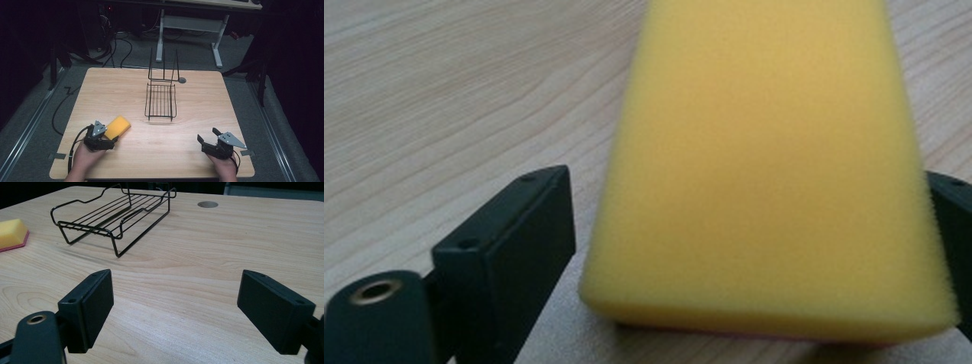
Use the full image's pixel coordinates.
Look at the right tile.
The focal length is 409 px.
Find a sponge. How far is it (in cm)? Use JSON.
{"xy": [760, 156], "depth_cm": 8.3}
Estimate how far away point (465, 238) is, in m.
0.065
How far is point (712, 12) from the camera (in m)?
0.106
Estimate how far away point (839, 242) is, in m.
0.073
